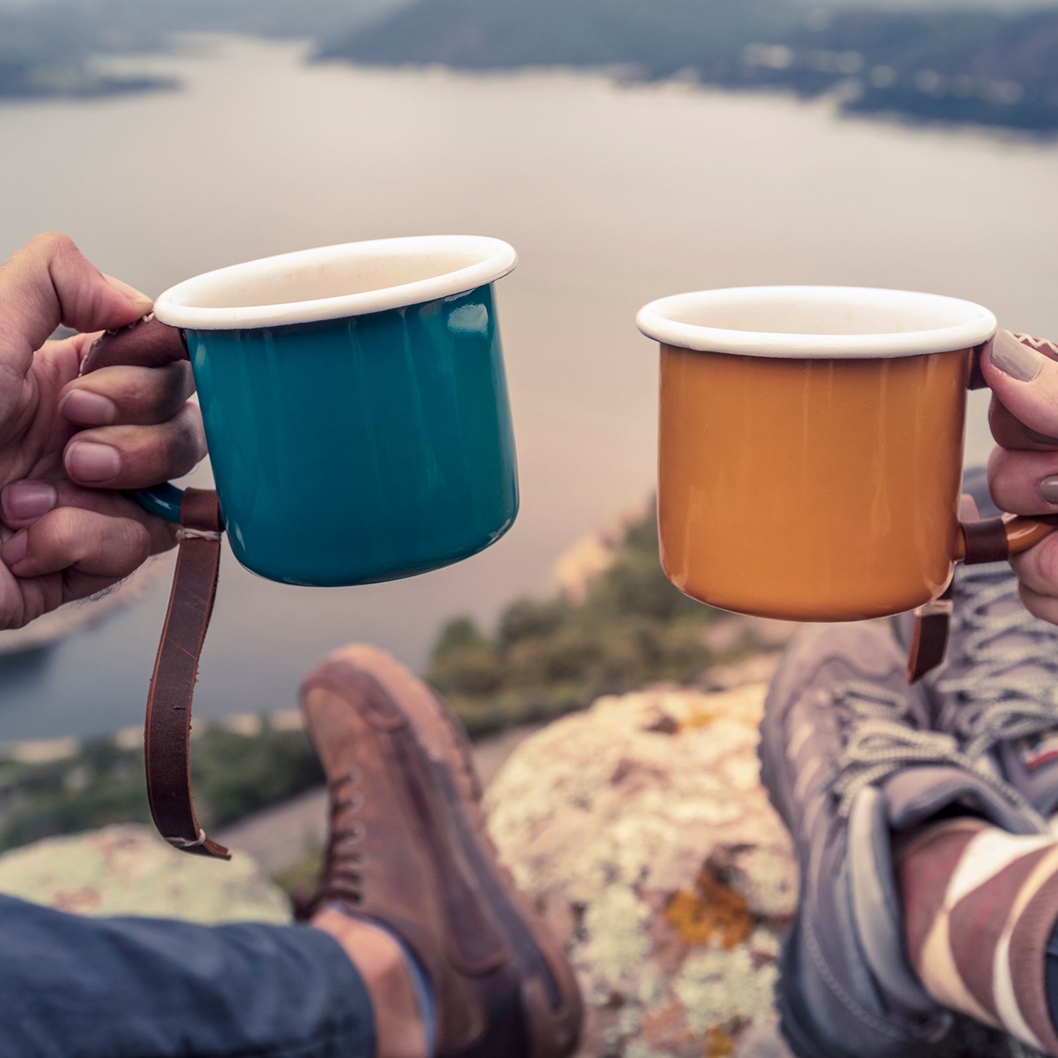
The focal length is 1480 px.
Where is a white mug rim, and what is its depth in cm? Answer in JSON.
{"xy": [345, 305], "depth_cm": 35.1}
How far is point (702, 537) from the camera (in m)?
0.385
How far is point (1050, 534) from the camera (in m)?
0.399
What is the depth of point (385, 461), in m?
0.365
